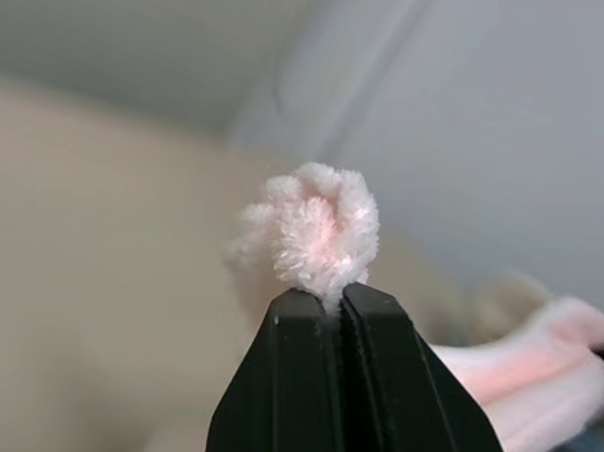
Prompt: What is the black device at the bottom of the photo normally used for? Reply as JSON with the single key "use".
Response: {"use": "gripping objects"}

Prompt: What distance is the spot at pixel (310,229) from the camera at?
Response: 98 millimetres

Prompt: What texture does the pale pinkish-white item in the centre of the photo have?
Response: Fluffy

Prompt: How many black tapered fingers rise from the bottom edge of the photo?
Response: Two

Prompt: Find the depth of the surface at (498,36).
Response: 913 millimetres

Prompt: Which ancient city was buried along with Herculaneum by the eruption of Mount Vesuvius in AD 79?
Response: Pompeii

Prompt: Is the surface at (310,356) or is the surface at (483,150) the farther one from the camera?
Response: the surface at (483,150)

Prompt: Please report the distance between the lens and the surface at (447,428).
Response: 63 millimetres

